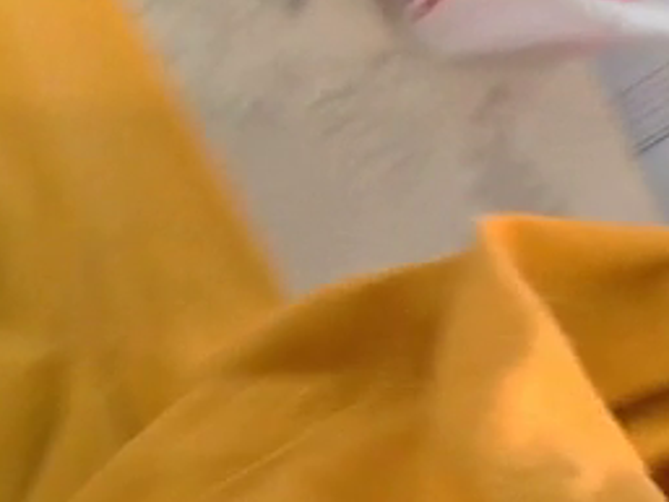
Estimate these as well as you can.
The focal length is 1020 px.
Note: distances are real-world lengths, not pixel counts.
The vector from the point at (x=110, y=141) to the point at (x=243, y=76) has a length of 9.9 centimeters.
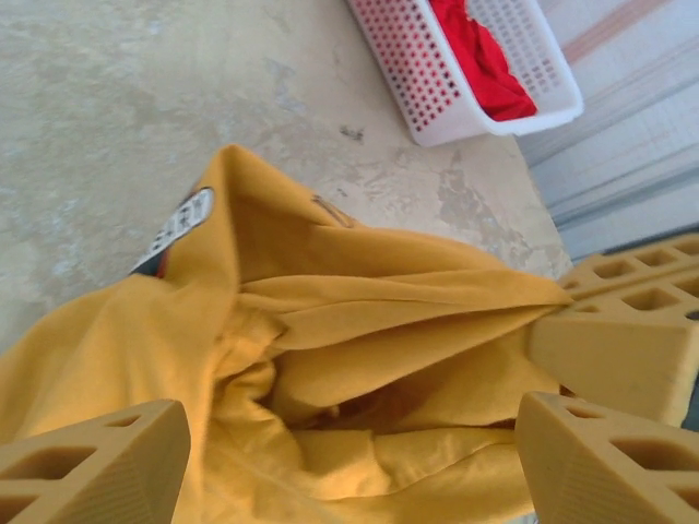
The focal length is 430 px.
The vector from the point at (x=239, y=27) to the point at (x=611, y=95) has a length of 51.1 centimeters.
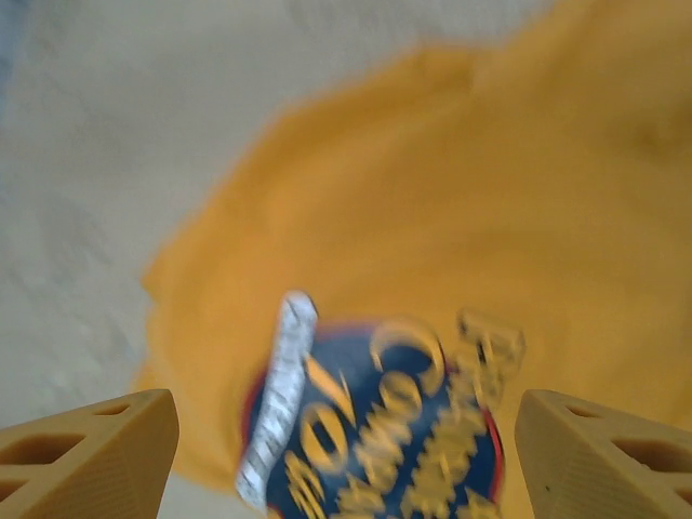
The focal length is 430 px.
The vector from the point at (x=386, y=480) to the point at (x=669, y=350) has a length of 15.8 centimeters.
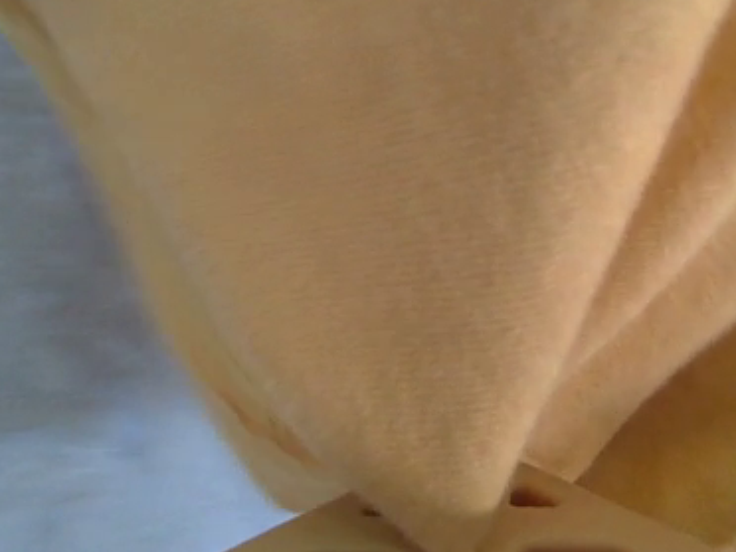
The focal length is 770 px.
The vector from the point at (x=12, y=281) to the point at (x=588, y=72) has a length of 15.9 centimeters.
